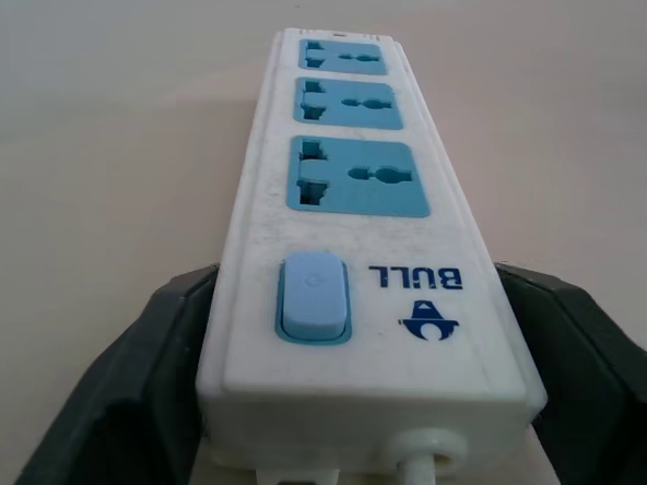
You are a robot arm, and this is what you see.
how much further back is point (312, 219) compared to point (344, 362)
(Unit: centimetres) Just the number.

2.1

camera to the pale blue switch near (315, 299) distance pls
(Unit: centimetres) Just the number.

7.1

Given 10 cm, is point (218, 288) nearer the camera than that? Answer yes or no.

Yes

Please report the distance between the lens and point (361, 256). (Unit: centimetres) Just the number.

8.3

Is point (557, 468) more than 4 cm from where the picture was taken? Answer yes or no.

Yes

